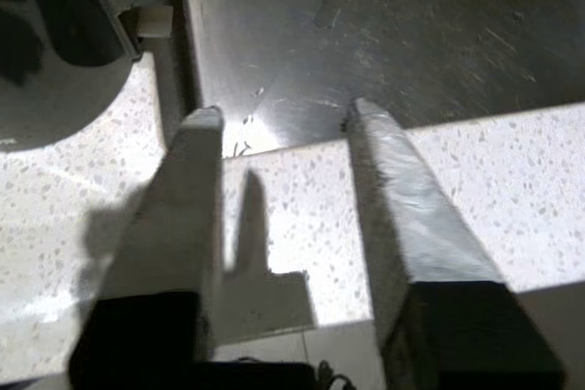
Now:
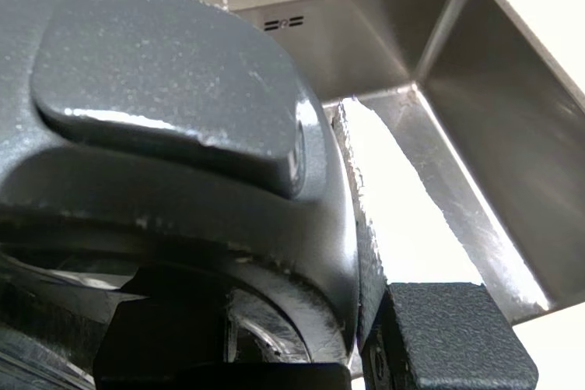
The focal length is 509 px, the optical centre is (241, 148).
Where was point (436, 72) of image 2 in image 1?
out of view
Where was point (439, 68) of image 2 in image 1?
out of view
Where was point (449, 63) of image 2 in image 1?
out of view
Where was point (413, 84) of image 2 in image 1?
out of view
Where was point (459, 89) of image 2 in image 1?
out of view
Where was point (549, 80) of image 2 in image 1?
out of view
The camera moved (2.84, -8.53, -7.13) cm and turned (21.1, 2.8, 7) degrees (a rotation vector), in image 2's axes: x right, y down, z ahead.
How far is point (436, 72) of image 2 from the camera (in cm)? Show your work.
Match in image 1: out of view, so can't triangulate
Estimated depth ≈ 72.1 cm
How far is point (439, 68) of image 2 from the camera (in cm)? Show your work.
Match in image 1: out of view, so can't triangulate
Estimated depth ≈ 71.5 cm
